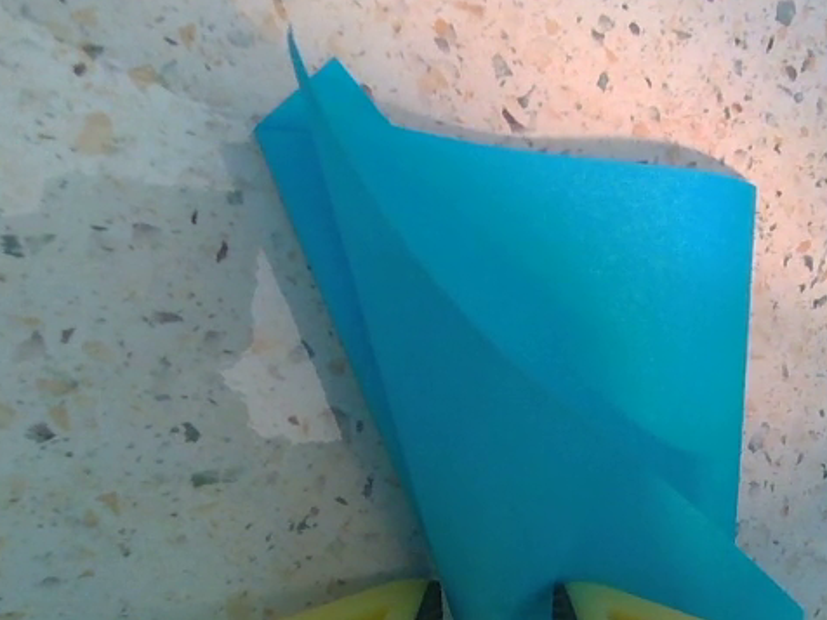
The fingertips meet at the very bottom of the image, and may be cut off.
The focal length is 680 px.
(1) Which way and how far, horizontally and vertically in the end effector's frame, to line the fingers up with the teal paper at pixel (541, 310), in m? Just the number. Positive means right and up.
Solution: 0.006, 0.036
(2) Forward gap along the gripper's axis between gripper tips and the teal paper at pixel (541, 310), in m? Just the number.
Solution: 0.022
